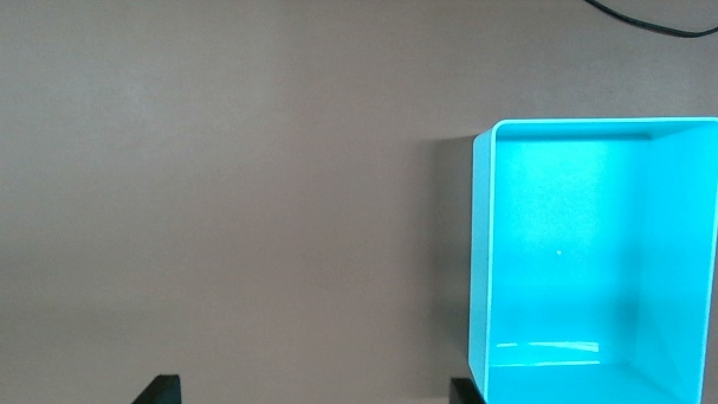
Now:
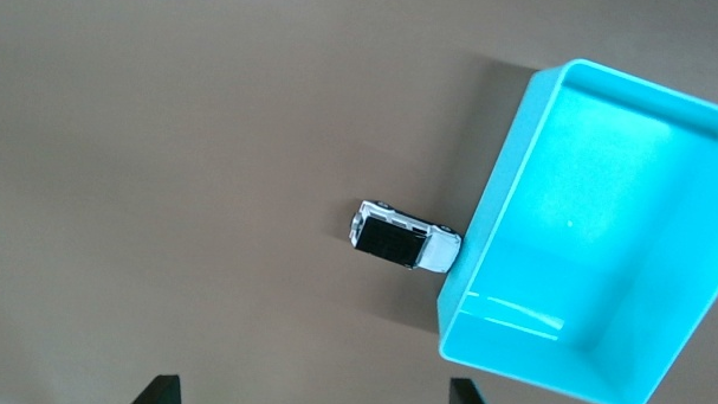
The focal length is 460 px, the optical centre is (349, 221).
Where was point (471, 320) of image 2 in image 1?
[505, 371]
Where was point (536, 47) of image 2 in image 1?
[466, 119]
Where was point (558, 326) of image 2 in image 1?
[595, 349]
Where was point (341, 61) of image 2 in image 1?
[309, 184]
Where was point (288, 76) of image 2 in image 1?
[268, 212]
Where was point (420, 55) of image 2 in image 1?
[373, 157]
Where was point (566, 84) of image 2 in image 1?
[501, 139]
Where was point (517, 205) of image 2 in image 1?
[506, 253]
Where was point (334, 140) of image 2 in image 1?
[325, 252]
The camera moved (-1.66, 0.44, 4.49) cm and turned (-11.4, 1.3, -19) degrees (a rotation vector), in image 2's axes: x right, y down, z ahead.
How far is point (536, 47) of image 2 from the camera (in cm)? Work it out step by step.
Same point in image 1: (466, 119)
Lens distortion: small
Without the rotation = (466, 119) rotated by (11.4, -1.3, 19) degrees = (505, 66)
Parallax in x = 505 - 536 = -31 px
Pixels from centre = 505 - 349 = 156 px
Depth = (focal length * move right - pixels from centre * move ahead) / parallax = (460 * (-1.66) - 156 * 4.49) / (-31) = (-763.6 - 700.44) / (-31) = -1464.04 / (-31) = 47.2 cm
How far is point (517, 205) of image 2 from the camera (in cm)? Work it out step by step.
Same point in image 1: (506, 253)
Lens distortion: small
Without the rotation = (506, 253) rotated by (11.4, -1.3, 19) degrees = (490, 210)
Parallax in x = 490 - 517 = -27 px
Pixels from centre = 490 - 349 = 141 px
Depth = (focal length * move right - pixels from centre * move ahead) / parallax = (460 * (-1.66) - 141 * 4.49) / (-27) = (-763.6 - 633.09) / (-27) = -1396.69 / (-27) = 51.7 cm
